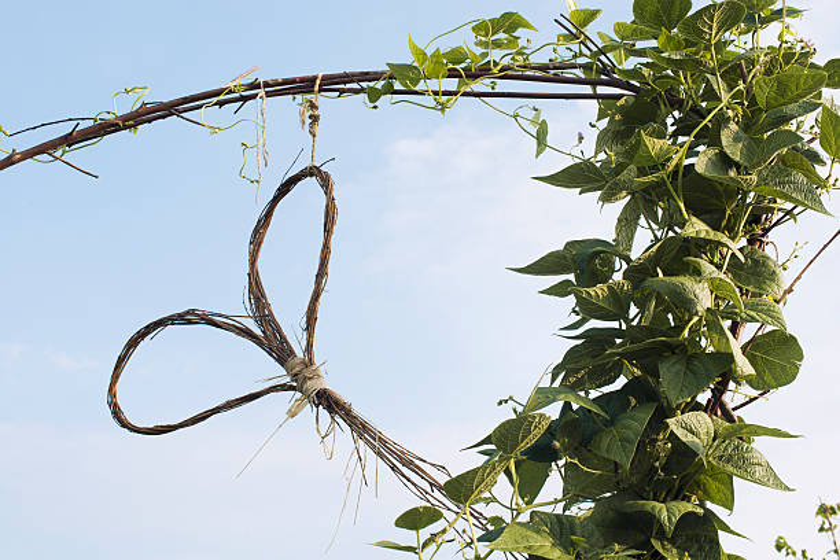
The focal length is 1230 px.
Query: I'd like to know which is nearer the camera: the twine knot located at (304, 382) or the green leaf located at (530, 542).
Result: green leaf
Query: What distance separates the surface at (647, 7) from the camera (metres)?
Result: 1.31
Query: depth of the surface at (686, 324)
Report lengths in metres.
Result: 1.23
